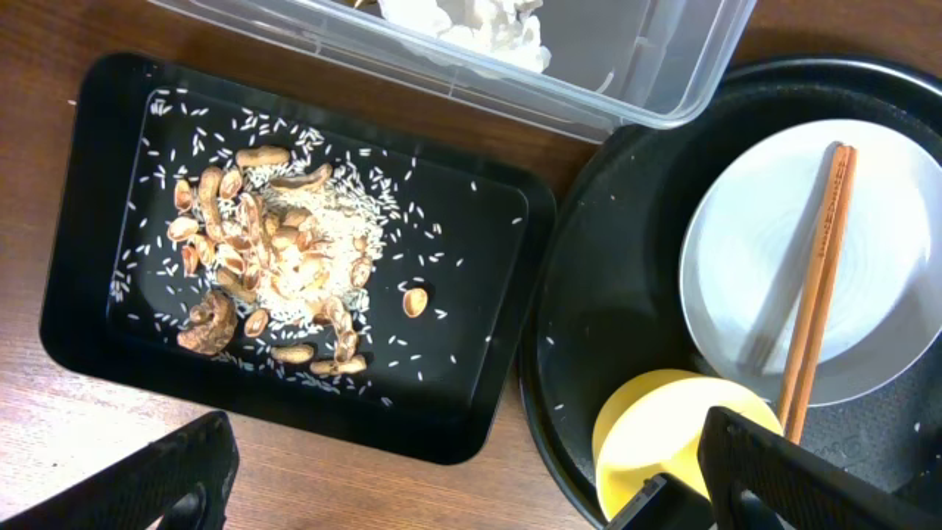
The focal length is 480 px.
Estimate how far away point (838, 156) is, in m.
0.309
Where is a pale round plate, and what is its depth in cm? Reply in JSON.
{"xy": [746, 242], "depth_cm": 31.9}
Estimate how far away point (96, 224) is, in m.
0.287
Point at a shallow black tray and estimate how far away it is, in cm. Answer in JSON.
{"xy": [115, 346], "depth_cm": 31.1}
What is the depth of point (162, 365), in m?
0.309
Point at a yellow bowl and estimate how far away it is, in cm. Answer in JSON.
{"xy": [652, 440], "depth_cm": 32.7}
